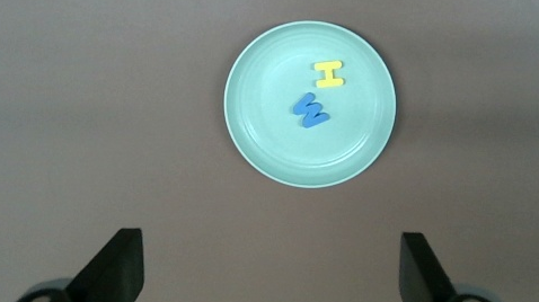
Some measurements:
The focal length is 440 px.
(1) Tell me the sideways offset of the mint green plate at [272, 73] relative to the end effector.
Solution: 2 centimetres left
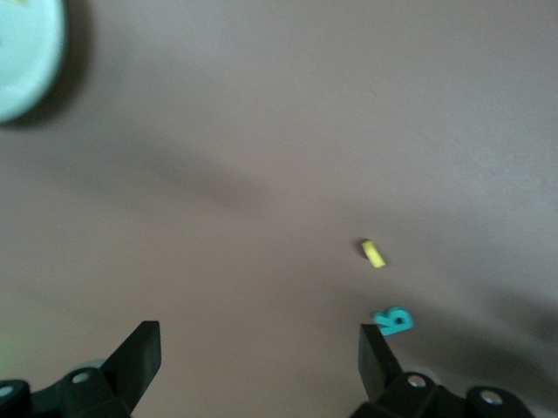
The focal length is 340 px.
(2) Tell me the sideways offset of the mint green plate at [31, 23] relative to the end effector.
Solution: 21 centimetres left
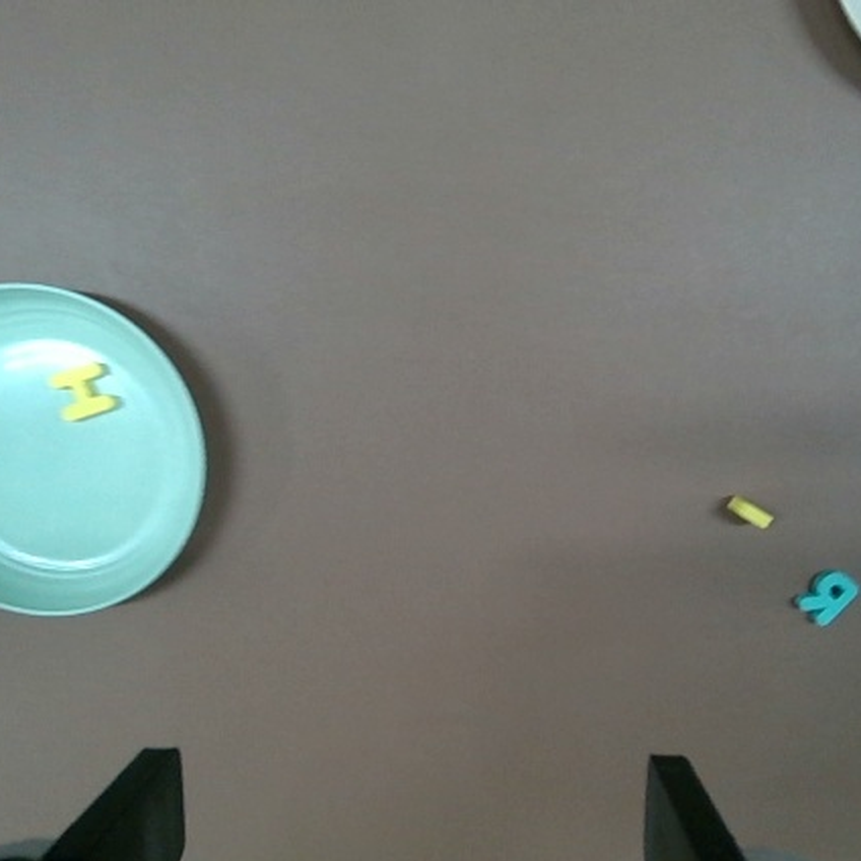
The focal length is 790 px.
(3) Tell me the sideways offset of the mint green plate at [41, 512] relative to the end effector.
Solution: 25 centimetres left
